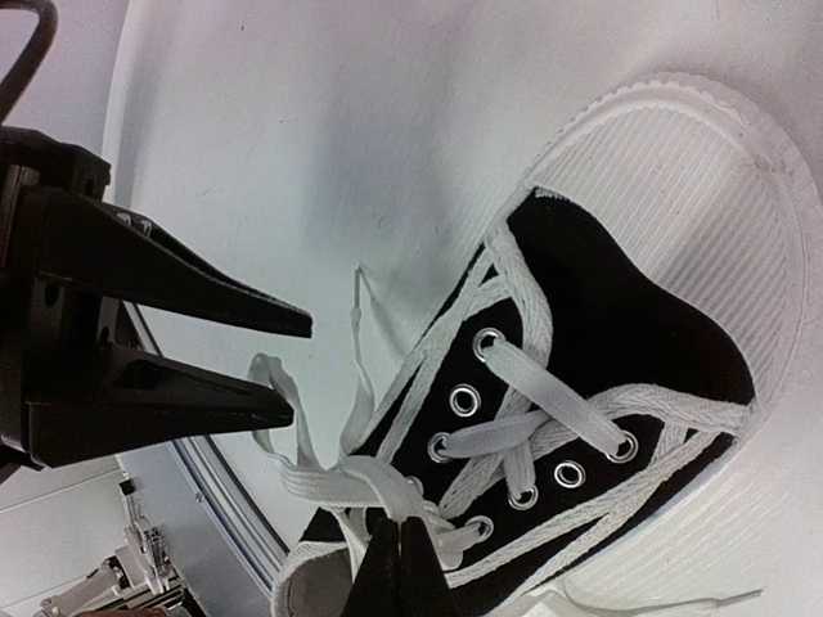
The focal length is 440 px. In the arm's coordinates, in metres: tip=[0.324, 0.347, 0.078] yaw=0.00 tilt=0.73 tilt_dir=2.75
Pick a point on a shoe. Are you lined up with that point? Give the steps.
Shoe: at (572, 392)
Where the gripper would land if it went straight down: (451, 499)
Offset right in the image ≈ 0.023 m
Offset up in the image ≈ 0.031 m
Image right, in the arm's axes = (cos(yaw), sin(yaw)) = (cos(0.00), sin(0.00)) = (1.000, 0.000)
Image up, in the arm's axes = (-sin(yaw), cos(yaw)) = (0.000, 1.000)
Move = offset right * image right + offset up * image up = 0.023 * (1.000, 0.000) + 0.031 * (0.000, 1.000) = (0.023, 0.031) m
New position = tip + move = (0.324, 0.347) + (0.023, 0.031) = (0.347, 0.378) m
Distance to move = sqrt(0.023^2 + 0.031^2) = 0.039 m
Lined up (within 0.02 m)? 0.039 >= 0.02, so no
